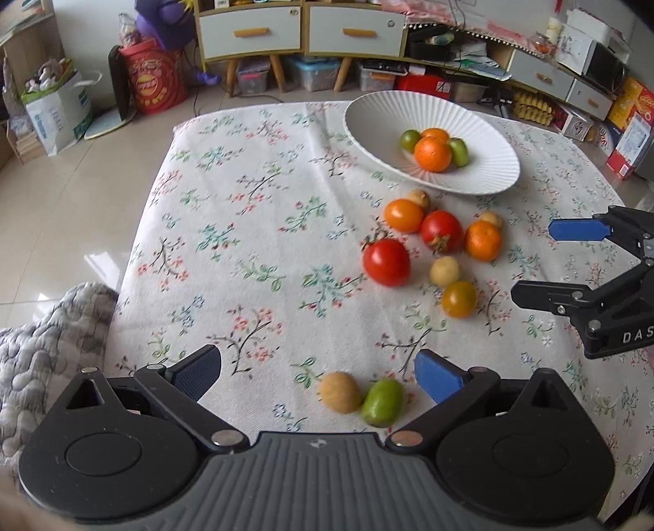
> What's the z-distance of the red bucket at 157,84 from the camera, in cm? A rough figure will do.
91cm.
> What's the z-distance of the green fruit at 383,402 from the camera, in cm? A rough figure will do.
17cm.
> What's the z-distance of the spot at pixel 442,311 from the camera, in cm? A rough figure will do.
23cm.
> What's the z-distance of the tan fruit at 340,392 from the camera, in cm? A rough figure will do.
17cm.
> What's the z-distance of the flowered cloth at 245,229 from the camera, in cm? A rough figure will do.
26cm.
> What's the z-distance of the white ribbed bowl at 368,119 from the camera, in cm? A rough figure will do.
32cm.
